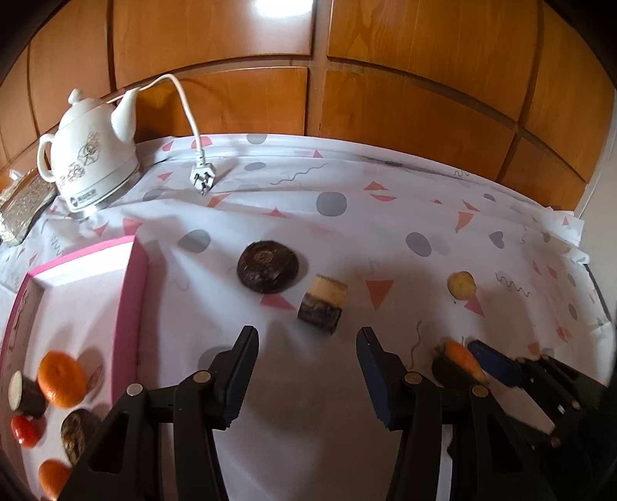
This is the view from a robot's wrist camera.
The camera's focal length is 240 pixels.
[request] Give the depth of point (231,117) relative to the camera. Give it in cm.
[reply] about 31.3 centimeters
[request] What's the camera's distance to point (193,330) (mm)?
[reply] about 142 millimeters
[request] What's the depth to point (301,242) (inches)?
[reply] about 8.2 inches
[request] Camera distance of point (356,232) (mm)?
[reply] about 224 millimeters
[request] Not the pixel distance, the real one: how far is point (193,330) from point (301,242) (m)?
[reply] about 0.116 meters
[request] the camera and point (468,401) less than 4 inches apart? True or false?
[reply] true
